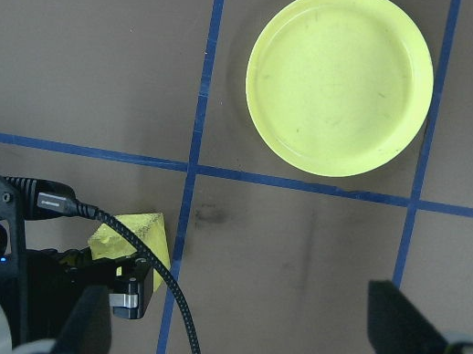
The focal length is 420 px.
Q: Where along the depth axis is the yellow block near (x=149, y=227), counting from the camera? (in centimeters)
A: 40.0 centimeters.
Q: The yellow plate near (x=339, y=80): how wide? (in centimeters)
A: 18.5 centimeters.
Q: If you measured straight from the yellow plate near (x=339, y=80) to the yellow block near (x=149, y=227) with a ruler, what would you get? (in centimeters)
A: 23.7 centimeters.
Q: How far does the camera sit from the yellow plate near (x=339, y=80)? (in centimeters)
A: 42.6 centimeters.
